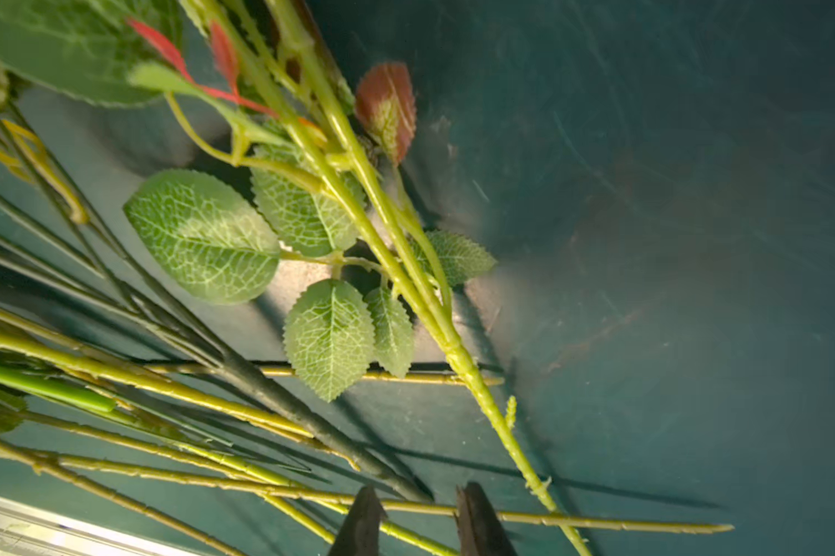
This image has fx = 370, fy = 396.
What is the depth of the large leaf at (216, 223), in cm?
10.8
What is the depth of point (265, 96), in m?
0.08
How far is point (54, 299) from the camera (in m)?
0.15
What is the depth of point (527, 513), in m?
0.18
